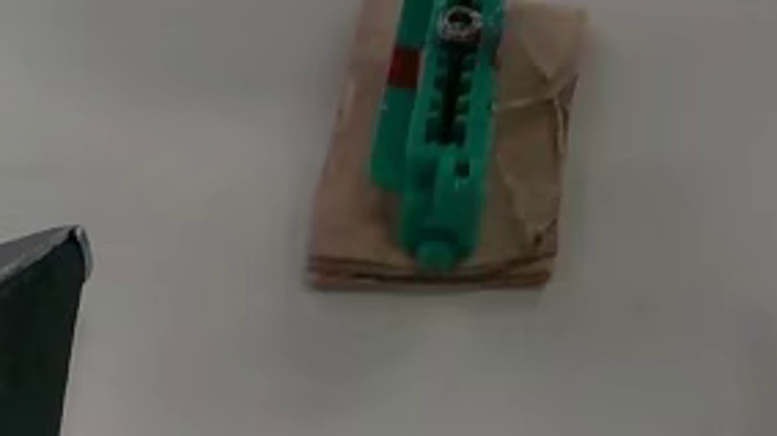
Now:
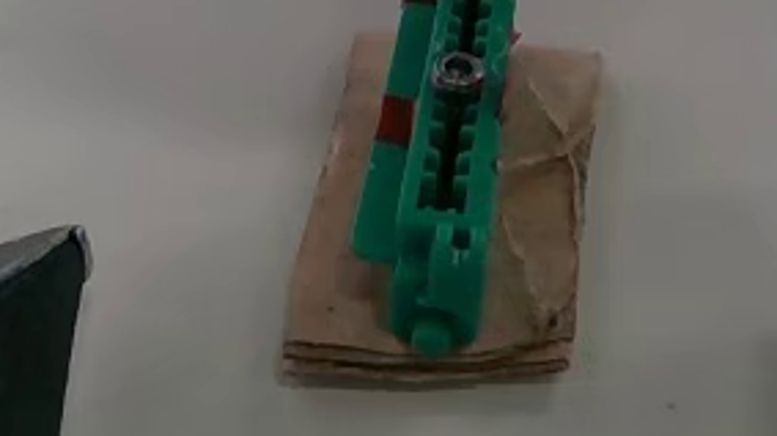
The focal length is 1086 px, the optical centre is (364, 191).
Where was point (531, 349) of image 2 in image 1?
[519, 263]
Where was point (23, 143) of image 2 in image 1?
[70, 86]
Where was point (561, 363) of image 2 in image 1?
[545, 274]
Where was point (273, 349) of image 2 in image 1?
[297, 261]
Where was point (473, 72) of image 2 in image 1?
[472, 24]
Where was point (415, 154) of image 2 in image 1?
[422, 97]
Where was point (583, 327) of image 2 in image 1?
[564, 246]
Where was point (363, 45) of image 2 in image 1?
[374, 0]
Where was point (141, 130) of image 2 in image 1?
[175, 75]
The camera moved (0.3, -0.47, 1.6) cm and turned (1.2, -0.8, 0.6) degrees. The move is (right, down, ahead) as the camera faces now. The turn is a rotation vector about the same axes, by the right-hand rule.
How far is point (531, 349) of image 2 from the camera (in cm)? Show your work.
Match in image 1: (519, 263)
Lens distortion: small
With the camera's turn undone = (519, 263) rotated by (-1.2, 0.8, -0.6) degrees = (536, 284)
Shift in y = 284 - 349 = -65 px
Pixels from centre = 284 - 191 = 93 px
Depth = (focal length * move down - pixels from centre * move ahead) / shift = (1086 * (-0.47) - 93 * 1.6) / (-65) = (-510.42 - 148.8) / (-65) = -659.22 / (-65) = 10.1 cm
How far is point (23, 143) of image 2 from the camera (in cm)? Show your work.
Match in image 1: (70, 86)
Lens distortion: small
With the camera's turn undone = (70, 86) rotated by (-1.2, 0.8, -0.6) degrees = (86, 112)
Shift in x = 86 - 23 = 63 px
Pixels from centre = 86 - 364 = -278 px
Depth = (focal length * move right - pixels from centre * move ahead) / shift = (1086 * 0.3 - (-278) * 1.6) / 63 = (325.8 - (-444.8)) / 63 = 770.6 / 63 = 12.2 cm
